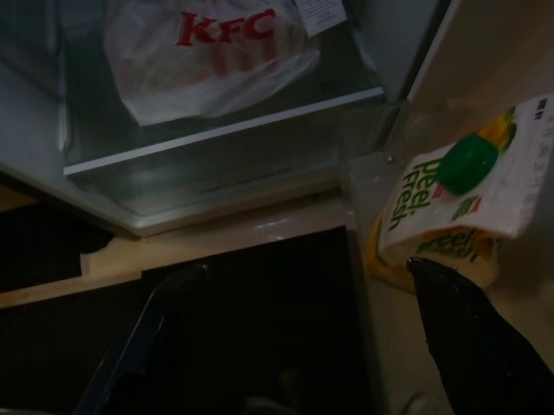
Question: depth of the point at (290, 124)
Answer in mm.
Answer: 432 mm

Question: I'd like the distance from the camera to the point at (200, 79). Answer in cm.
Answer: 39.5 cm

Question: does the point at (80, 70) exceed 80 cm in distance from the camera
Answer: Nope

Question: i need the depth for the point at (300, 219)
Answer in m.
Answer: 0.648 m

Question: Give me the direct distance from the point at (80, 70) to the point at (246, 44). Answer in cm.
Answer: 25.4 cm

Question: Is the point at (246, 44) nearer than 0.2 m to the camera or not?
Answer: Nope

